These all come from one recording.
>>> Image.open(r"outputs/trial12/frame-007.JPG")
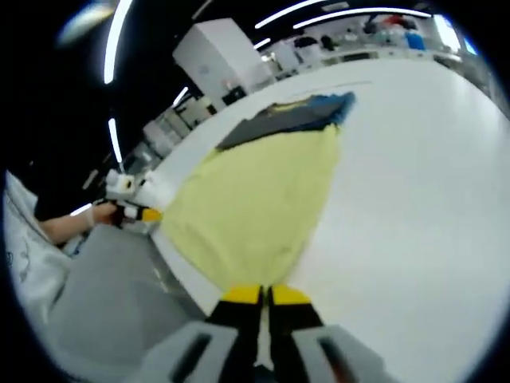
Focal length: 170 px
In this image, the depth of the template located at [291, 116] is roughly 12 inches.
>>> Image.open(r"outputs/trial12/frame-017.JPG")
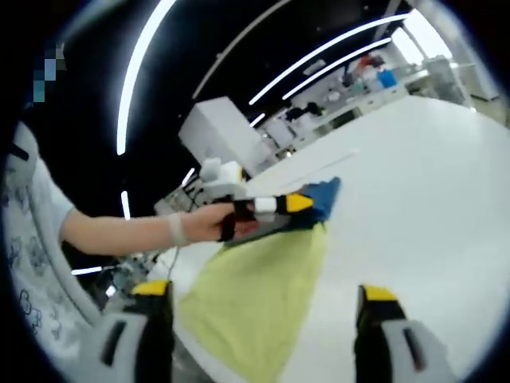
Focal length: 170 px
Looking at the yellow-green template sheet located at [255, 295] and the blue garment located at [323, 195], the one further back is the blue garment.
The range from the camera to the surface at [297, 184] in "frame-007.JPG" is 7 inches.
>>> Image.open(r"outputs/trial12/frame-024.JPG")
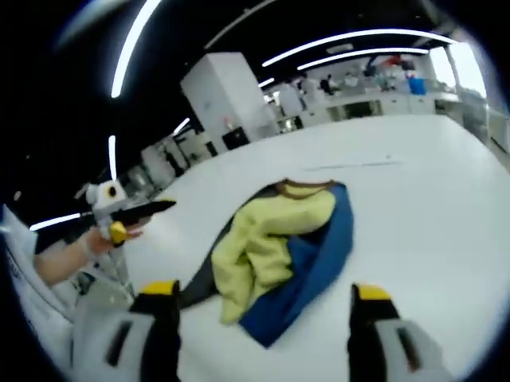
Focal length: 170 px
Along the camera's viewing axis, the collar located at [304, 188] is 15 inches out.
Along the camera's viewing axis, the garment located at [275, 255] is 8 inches out.
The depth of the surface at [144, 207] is 11 inches.
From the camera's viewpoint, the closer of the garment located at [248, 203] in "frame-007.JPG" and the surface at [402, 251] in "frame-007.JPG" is the surface at [402, 251] in "frame-007.JPG".
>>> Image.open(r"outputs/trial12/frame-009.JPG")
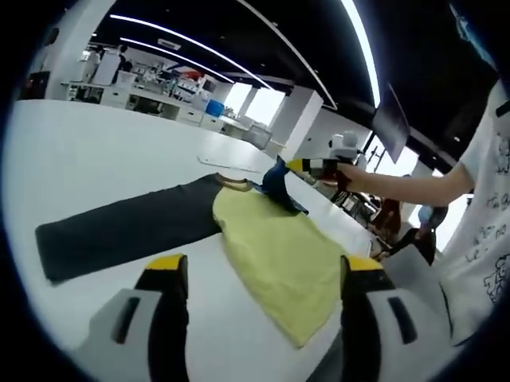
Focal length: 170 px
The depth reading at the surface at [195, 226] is 10 inches.
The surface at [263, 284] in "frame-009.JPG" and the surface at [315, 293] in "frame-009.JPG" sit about 4 inches from each other.
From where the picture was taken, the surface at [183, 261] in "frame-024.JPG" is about 14 inches away.
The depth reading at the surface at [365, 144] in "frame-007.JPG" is 6 inches.
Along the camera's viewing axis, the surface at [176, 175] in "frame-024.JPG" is 217 inches out.
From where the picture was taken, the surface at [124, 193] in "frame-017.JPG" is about 131 inches away.
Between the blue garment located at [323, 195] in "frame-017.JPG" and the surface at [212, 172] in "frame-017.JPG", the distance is 9 inches.
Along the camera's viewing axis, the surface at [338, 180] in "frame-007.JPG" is 6 inches out.
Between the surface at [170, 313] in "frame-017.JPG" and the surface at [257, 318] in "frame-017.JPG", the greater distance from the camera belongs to the surface at [257, 318] in "frame-017.JPG".
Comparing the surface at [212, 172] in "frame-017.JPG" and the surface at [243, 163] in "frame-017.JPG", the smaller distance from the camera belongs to the surface at [212, 172] in "frame-017.JPG".
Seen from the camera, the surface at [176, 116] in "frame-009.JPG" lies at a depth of 79 inches.
